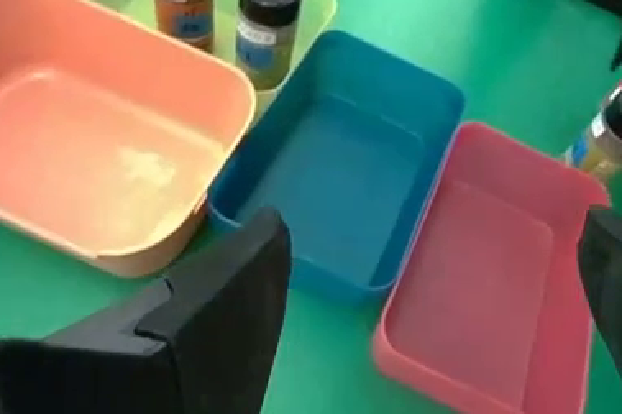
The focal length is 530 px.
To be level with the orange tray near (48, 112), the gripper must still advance 0.275 m.
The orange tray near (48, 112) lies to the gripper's left.
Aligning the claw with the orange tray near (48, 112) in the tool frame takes 0.258 m to the left and 0.055 m down.
